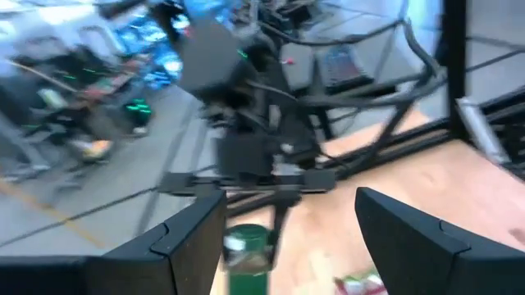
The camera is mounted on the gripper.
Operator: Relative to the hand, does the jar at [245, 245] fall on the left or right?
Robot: Aligning the TCP with the jar at [245, 245] requires a shift to the left.
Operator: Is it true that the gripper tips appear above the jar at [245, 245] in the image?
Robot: Yes.
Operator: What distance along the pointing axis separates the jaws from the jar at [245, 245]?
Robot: The approach depth from the fingertips to the jar at [245, 245] is about 10.9 centimeters.
